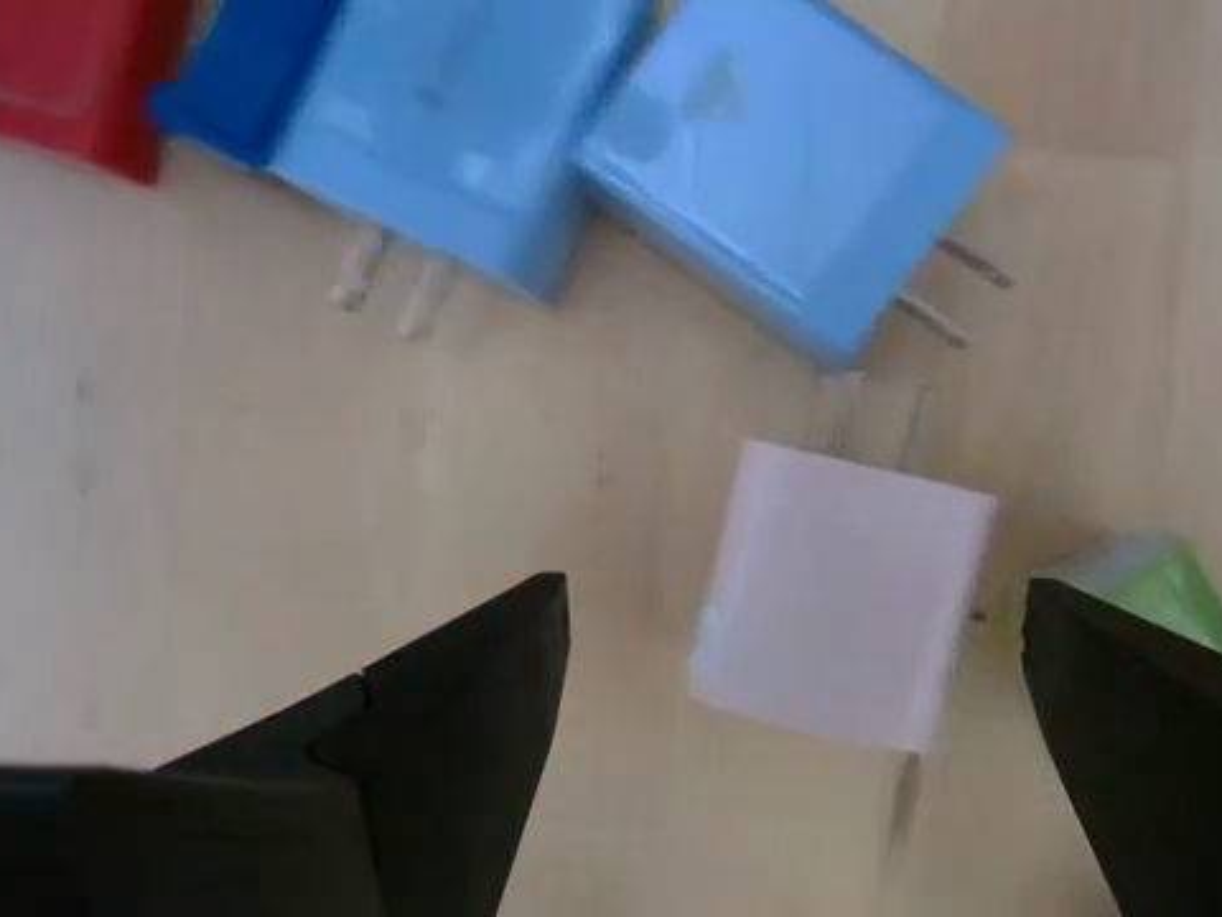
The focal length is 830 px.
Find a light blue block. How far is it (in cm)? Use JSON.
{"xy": [790, 156], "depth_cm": 12.9}
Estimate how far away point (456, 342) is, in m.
0.161
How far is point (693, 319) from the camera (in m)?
0.160
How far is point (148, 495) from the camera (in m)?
0.162
